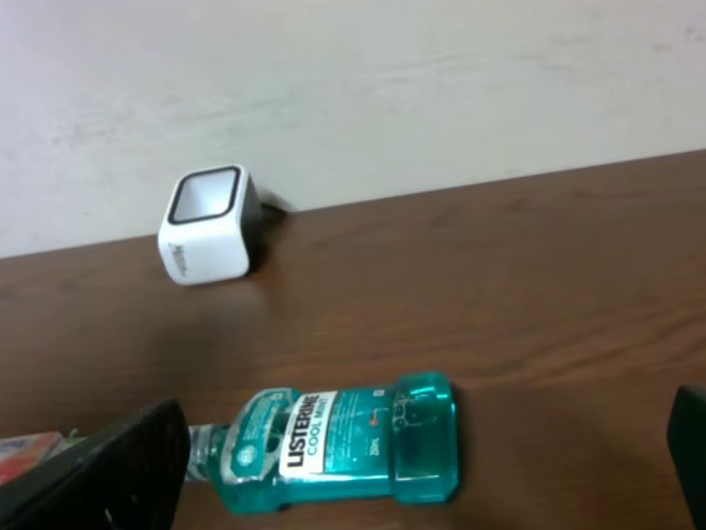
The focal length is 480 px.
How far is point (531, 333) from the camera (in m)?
0.354
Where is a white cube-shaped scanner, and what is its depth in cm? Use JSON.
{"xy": [211, 227], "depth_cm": 46.9}
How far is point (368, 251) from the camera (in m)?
0.501
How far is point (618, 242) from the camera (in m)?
0.440
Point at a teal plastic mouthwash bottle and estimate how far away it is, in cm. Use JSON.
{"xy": [358, 442], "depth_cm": 25.1}
